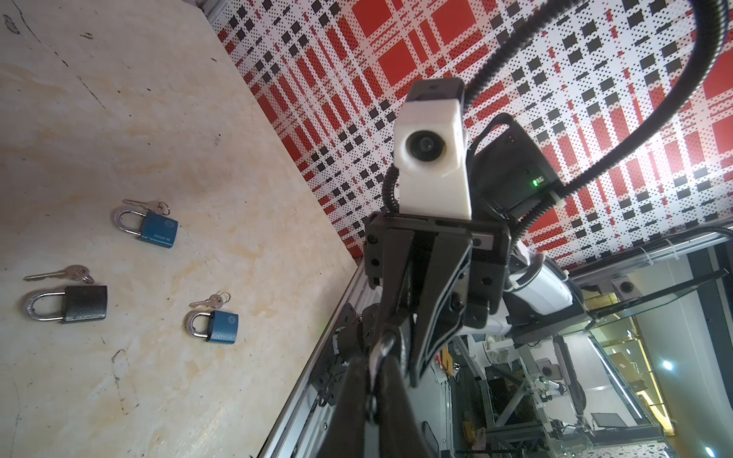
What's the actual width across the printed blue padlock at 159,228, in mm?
37 millimetres
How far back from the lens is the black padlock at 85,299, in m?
0.249 metres
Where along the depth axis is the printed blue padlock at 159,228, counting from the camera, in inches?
12.8 inches
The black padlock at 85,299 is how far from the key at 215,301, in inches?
5.1 inches
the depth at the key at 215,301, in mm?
361 millimetres
